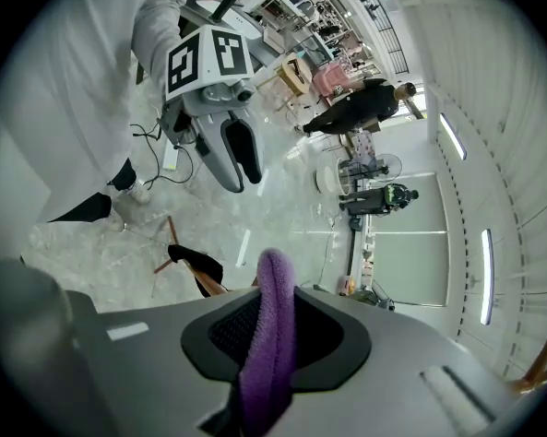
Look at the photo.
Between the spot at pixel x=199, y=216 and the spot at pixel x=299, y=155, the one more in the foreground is the spot at pixel x=199, y=216.
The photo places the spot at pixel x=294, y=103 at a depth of 7 ft.
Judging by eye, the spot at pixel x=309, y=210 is 7 ft from the camera.
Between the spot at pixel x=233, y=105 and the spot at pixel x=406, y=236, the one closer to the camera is the spot at pixel x=233, y=105.
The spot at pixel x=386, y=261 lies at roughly 9 ft from the camera.
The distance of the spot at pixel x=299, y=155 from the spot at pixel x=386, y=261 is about 10 ft.
